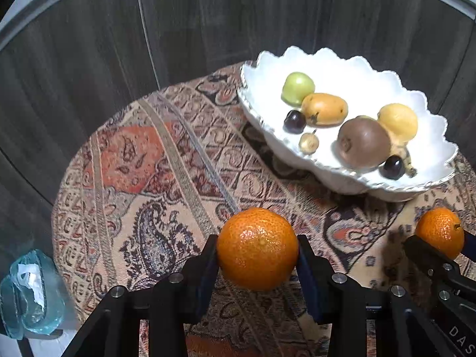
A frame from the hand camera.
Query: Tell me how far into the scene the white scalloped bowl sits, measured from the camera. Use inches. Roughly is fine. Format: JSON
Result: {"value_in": 8}
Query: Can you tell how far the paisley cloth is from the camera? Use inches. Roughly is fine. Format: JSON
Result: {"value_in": 8}
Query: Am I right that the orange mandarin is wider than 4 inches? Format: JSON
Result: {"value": false}
